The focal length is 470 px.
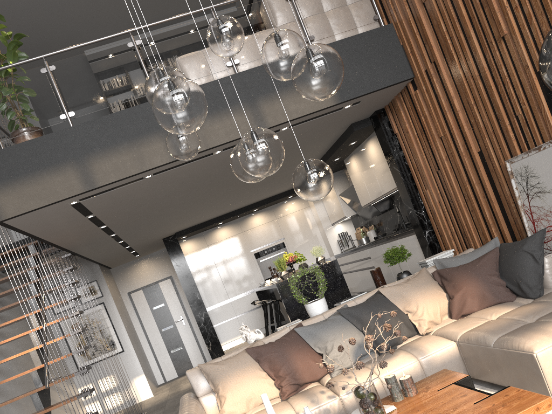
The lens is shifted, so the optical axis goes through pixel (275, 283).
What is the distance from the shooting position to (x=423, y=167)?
5393 millimetres

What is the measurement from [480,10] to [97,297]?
24.1 feet

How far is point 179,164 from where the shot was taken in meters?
4.64

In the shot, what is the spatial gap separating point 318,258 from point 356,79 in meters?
2.39

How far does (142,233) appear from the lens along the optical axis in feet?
24.4

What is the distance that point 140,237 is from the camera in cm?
772

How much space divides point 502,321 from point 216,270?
6525mm

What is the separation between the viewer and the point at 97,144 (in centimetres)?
435

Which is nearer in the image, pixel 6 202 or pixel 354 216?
pixel 6 202

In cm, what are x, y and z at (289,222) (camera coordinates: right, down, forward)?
(27, -122, 949)

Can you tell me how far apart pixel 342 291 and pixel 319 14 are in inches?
129

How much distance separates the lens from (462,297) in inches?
154

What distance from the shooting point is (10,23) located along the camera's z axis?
666cm

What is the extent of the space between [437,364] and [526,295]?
3.07ft

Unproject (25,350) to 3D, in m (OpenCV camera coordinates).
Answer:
(-3.68, 0.97, 6.93)

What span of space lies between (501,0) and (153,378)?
8462 mm

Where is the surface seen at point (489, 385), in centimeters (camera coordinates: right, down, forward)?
(152, 72, 335)

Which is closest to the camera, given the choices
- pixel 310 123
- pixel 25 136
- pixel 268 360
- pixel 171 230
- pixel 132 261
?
pixel 268 360

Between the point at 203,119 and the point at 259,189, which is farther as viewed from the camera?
the point at 259,189

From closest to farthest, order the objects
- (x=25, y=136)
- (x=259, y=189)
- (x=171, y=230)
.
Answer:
(x=25, y=136)
(x=259, y=189)
(x=171, y=230)

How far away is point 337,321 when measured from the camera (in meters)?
3.96

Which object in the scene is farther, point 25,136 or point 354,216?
point 354,216

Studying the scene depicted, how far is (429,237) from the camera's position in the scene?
5726 millimetres
